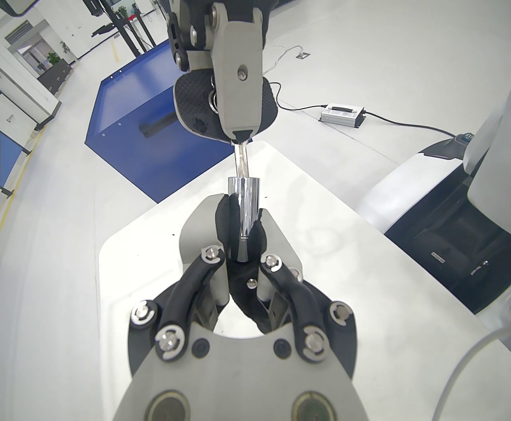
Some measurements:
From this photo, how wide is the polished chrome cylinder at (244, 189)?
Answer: ~1.5 centimetres.
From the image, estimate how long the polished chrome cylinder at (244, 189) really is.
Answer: ~4.8 centimetres.
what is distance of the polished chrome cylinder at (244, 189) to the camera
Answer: ~10.9 centimetres.
